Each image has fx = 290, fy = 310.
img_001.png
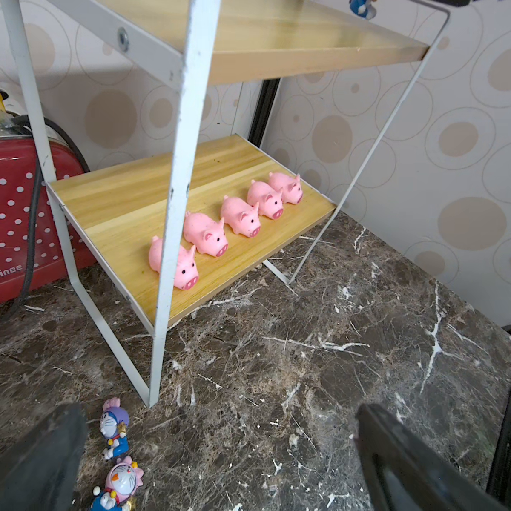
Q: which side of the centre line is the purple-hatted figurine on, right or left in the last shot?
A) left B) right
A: A
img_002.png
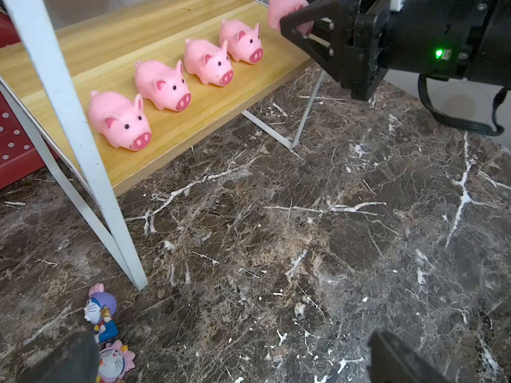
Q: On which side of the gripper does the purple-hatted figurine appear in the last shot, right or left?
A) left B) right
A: A
